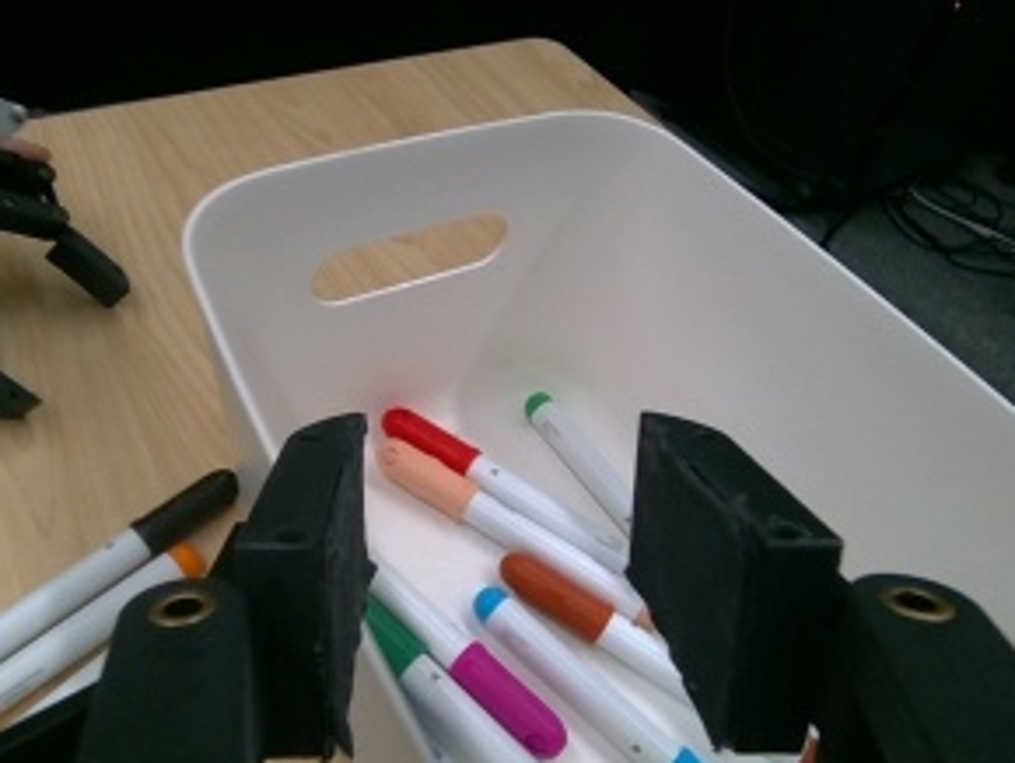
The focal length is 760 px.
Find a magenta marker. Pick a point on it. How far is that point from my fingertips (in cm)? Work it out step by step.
Where the fingertips would meet: pixel (496, 464), depth ≈ 11.2 cm
Magenta marker: pixel (491, 684), depth ≈ 26.7 cm
Ahead = object depth - fingertip depth = 26.7 - 11.2 = 15.5 cm
Right of the fingertips ≈ 1.1 cm
Down from the fingertips ≈ 8.6 cm
Straight-line distance = √(ahead² + right² + down²) = √(15.5² + 1.1² + 8.6²) = 17.8 cm
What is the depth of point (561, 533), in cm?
31.4
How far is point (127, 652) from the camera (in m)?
0.062
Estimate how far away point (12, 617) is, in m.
0.273
